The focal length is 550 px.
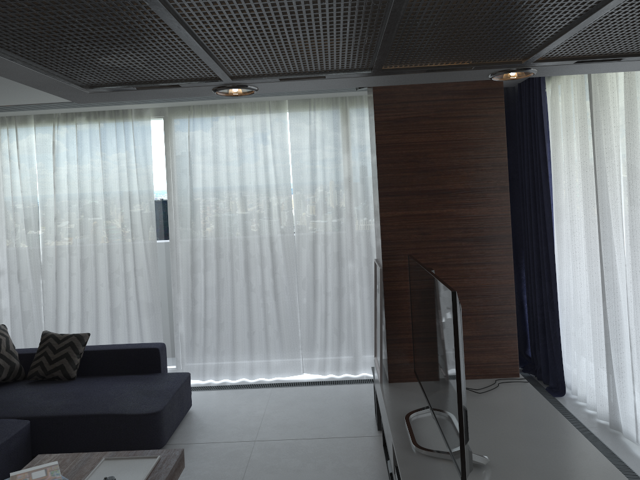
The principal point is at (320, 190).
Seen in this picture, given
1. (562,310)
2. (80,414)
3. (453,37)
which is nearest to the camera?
(453,37)

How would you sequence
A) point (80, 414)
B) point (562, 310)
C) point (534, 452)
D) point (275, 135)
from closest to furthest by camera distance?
point (534, 452) → point (80, 414) → point (562, 310) → point (275, 135)

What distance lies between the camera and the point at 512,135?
5.03 meters

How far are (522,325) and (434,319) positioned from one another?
2914 mm

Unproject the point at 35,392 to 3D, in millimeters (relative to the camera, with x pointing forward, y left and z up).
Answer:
(4031, 2074, -1471)

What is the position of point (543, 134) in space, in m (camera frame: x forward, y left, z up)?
(4.40, -1.78, 0.45)

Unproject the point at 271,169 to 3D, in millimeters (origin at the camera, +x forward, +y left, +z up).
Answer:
(5109, 448, 201)

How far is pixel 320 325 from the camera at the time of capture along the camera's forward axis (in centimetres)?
509

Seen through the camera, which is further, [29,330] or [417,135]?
[29,330]

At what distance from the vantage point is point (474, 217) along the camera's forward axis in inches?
132

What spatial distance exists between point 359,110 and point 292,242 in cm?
135

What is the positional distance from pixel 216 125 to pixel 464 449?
371 centimetres

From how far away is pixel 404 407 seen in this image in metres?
2.98

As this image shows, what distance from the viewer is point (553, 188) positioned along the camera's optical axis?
4321 mm

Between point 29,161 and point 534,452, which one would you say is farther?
point 29,161

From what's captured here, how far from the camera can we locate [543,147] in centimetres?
440

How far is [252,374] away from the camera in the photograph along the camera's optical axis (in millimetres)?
5046

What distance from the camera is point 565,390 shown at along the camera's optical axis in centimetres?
430

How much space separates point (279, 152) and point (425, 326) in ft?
8.96

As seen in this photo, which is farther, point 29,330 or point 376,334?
point 29,330

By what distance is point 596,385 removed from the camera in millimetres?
3831

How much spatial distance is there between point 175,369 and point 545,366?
330 cm

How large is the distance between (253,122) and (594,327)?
10.6ft
